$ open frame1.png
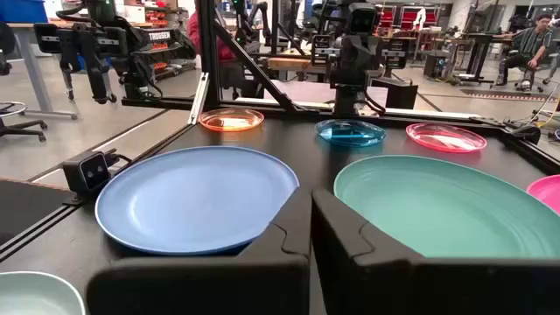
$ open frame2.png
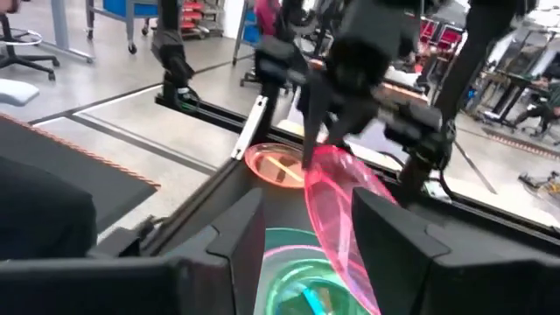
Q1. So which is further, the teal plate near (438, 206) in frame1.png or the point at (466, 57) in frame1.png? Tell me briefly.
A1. The point at (466, 57) in frame1.png, by depth.

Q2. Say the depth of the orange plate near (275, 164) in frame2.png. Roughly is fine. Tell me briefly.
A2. About 2 ft.

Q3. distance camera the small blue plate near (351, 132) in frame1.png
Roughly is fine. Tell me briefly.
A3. Roughly 2 ft.

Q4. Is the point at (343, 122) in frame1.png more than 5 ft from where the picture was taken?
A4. no

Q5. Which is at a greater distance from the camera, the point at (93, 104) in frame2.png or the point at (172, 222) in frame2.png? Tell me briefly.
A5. Looks like the point at (93, 104) in frame2.png.

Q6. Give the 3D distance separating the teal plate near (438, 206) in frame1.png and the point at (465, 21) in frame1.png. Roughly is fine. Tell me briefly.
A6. Approximately 19 ft.

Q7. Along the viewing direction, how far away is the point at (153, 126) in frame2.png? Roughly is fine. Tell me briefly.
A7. Somewhere near 8 ft.

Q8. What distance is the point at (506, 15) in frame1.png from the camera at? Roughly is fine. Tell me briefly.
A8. Maybe 16 ft.

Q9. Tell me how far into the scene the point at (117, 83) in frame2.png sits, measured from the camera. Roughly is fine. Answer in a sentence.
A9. Its depth is about 10 ft.

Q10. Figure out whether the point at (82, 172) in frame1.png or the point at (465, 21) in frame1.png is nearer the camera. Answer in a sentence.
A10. That would be the point at (82, 172) in frame1.png.

